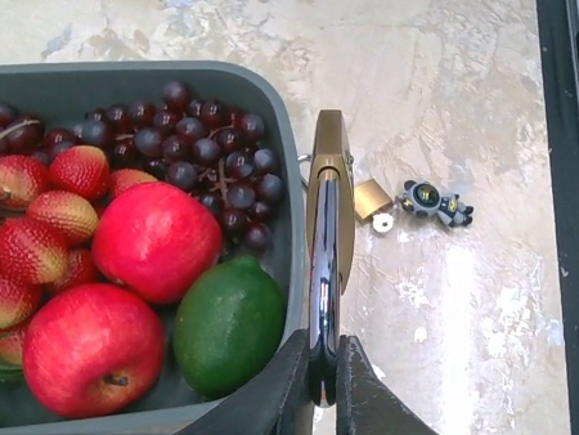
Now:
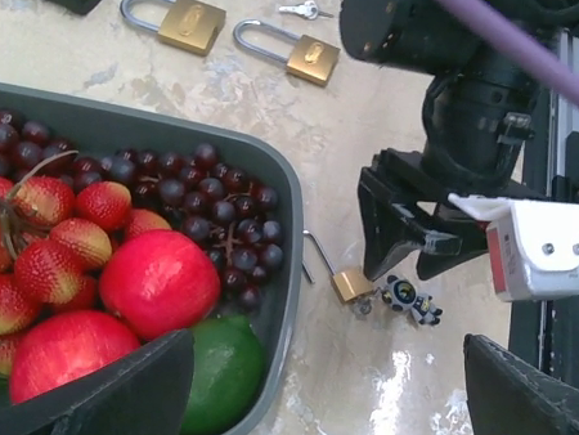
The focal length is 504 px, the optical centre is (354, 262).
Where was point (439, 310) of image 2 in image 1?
[469, 208]
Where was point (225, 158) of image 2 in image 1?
[198, 94]
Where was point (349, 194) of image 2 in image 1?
[346, 105]
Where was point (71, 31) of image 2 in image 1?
[15, 2]
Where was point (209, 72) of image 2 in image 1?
[168, 9]
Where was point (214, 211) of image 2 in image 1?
[196, 152]
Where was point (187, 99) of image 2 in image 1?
[151, 45]
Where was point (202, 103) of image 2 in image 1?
[168, 45]
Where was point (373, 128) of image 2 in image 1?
[360, 26]
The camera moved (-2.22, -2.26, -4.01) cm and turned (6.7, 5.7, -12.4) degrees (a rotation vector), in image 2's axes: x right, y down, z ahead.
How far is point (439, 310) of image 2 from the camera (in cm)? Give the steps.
Same point in image 1: (469, 208)
Lens distortion: small
With the camera's turn undone = (469, 208) rotated by (-6.7, -5.7, 12.4) degrees = (420, 287)
Shift in y = 287 − 310 = -23 px
Pixels from centre = 287 − 262 = 25 px
Depth = (focal length × move down − pixels from centre × move ahead) / shift = (504 × (-2.26) − 25 × (-4.01)) / (-23) = (-1139.04 − (-100.25)) / (-23) = -1038.79 / (-23) = 45.2 cm
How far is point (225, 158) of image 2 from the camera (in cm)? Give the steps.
Same point in image 1: (198, 94)
Lens distortion: small
With the camera's turn undone = (198, 94) rotated by (-6.7, -5.7, 12.4) degrees = (182, 118)
Shift in x = 182 − 225 = -43 px
Pixels from centre = 182 − 354 = -172 px
Depth = (focal length × move right − pixels from centre × move ahead) / shift = (504 × (-2.22) − (-172) × (-4.01)) / (-43) = (-1118.88 − 689.72) / (-43) = -1808.6 / (-43) = 42.1 cm
